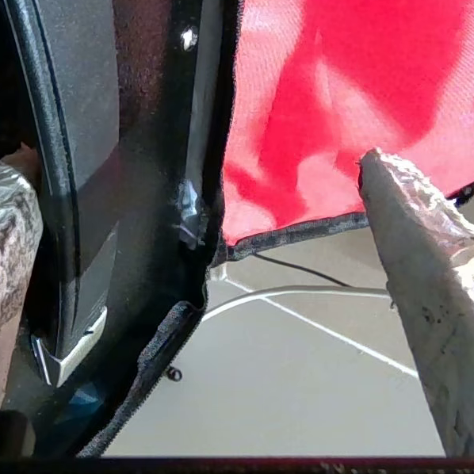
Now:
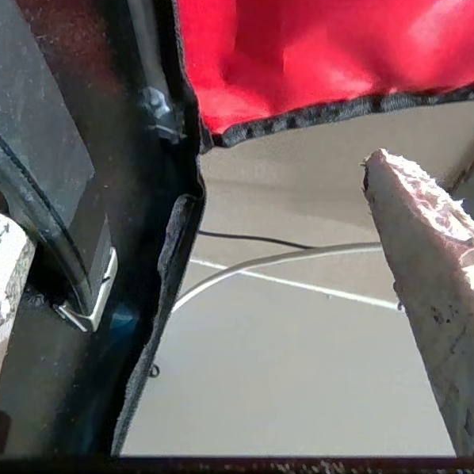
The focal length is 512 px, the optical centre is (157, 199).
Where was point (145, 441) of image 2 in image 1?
[152, 432]
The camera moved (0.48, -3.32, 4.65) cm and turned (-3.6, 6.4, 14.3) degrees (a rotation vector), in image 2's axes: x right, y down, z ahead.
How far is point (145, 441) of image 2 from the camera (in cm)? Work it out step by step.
Match in image 1: (152, 432)
Lens distortion: small
Corrected for the turn = (152, 432) rotated by (3.6, -6.4, -14.3) degrees = (149, 396)
Disparity in y = 396 - 441 = -45 px
Pixels from centre = 396 - 199 = 197 px
Depth = (focal length × move down - pixels from centre × move ahead) / disparity = (512 × (-3.32) - 197 × 4.65) / (-45) = (-1699.84 - 916.05) / (-45) = -2615.89 / (-45) = 58.1 cm
